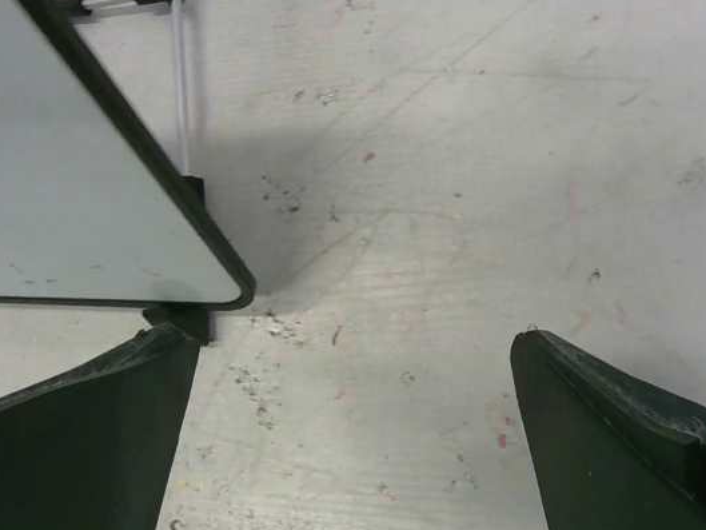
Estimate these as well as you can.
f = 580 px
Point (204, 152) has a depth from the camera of 0.275 m.
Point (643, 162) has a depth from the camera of 0.228 m.
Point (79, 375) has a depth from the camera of 0.102 m.
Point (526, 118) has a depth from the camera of 0.241 m.
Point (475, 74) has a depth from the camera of 0.249 m.
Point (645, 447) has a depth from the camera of 0.079 m.
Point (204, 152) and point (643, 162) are 0.192 m apart.
